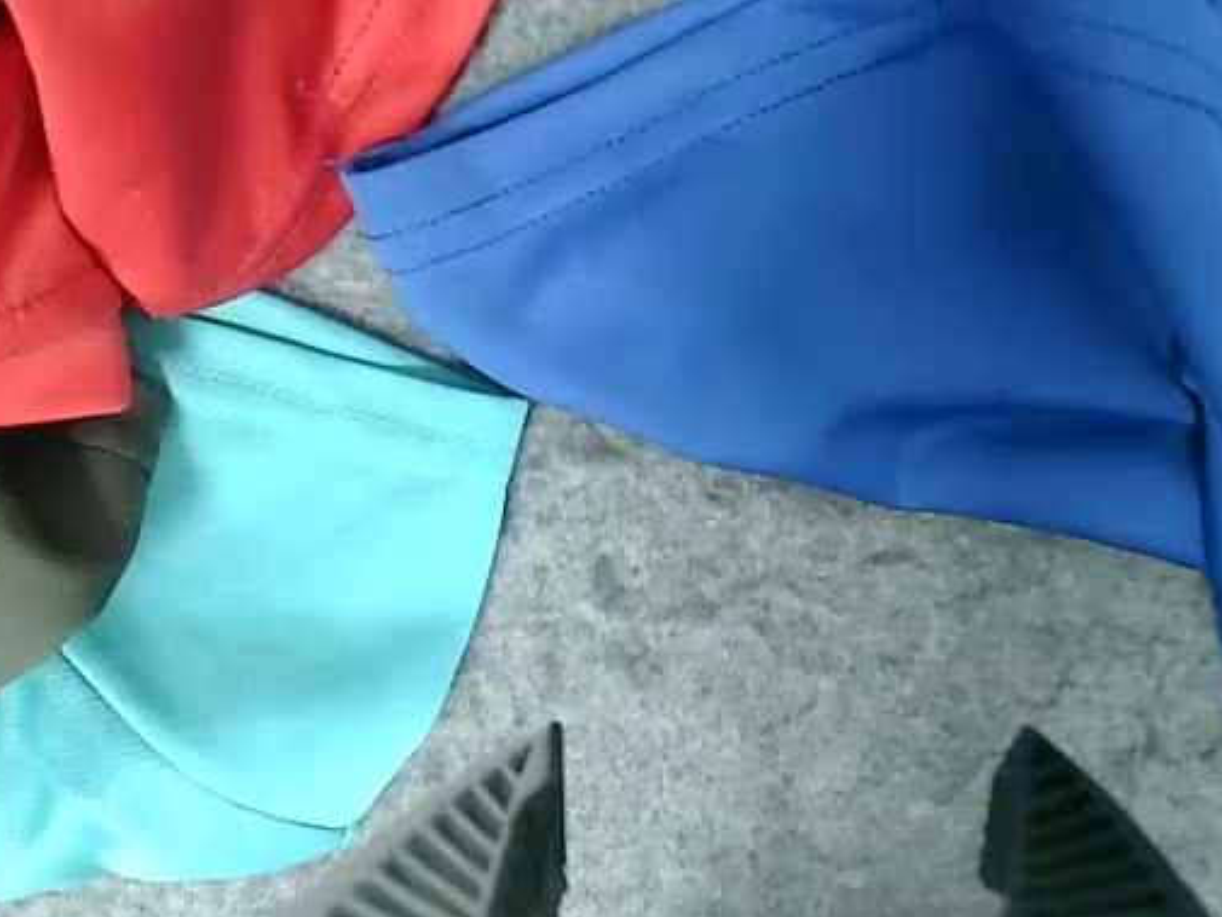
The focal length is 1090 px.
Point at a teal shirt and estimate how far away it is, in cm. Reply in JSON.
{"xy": [252, 654], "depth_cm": 21.9}
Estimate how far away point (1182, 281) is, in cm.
20.5
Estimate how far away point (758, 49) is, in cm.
20.9
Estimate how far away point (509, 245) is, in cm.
21.1
